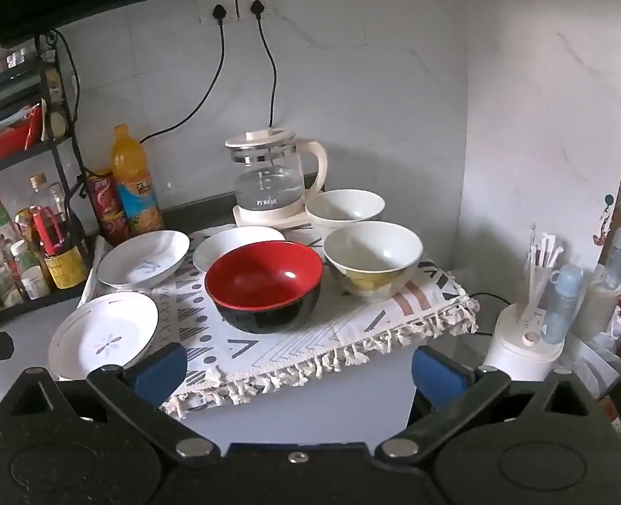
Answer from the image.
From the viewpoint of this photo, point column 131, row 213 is 703 mm away.
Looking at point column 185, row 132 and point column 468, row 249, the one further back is point column 468, row 249.
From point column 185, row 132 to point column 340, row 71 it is 423 mm.
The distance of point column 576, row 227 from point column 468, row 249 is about 445 mm.
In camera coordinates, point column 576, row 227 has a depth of 738 mm.
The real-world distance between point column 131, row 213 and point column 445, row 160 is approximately 966 mm.
